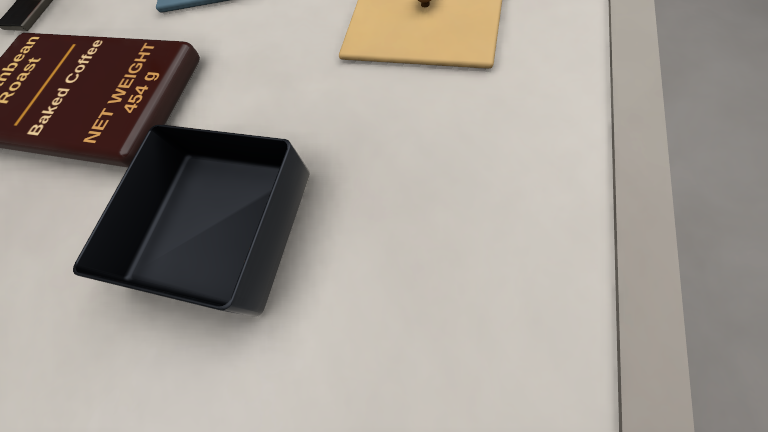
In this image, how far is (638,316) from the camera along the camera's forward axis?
230mm

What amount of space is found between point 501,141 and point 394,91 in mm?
120

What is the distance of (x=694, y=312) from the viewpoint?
85.5cm

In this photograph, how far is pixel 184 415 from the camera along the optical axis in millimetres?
248

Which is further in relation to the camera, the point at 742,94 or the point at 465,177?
the point at 742,94

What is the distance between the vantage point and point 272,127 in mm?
342

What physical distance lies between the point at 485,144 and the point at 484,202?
0.058 m

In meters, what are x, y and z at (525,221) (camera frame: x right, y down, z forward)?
(0.116, 0.004, 0.270)

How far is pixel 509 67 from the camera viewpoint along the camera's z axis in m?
0.331

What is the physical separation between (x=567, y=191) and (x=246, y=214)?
281 mm

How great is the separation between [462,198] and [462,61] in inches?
5.87

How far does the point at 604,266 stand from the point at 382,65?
28.2cm

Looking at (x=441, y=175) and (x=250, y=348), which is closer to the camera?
(x=250, y=348)

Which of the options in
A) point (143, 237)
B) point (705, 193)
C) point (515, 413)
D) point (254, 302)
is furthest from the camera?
point (705, 193)

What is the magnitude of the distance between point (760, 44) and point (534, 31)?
1.432 metres

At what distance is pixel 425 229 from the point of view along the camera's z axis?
0.913ft

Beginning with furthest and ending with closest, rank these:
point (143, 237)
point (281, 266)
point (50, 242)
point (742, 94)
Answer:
1. point (742, 94)
2. point (50, 242)
3. point (143, 237)
4. point (281, 266)

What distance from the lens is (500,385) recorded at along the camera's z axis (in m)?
0.228

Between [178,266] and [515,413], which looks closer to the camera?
[515,413]

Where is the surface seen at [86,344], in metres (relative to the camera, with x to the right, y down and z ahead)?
(-0.253, 0.109, 0.280)

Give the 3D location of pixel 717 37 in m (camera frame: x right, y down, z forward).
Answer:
(1.176, -0.629, 1.161)

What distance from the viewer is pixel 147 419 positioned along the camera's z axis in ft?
0.822

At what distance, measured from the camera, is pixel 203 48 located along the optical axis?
404 millimetres
